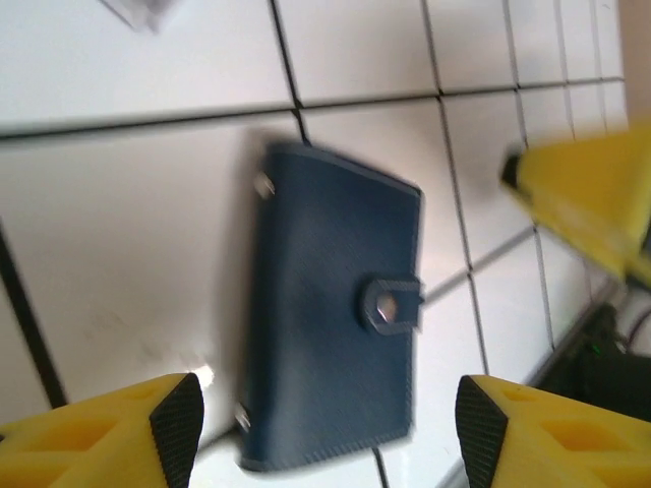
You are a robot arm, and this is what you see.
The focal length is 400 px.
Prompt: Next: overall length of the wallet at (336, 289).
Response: 0.105 meters.

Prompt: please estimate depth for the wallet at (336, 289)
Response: 0.141 meters.

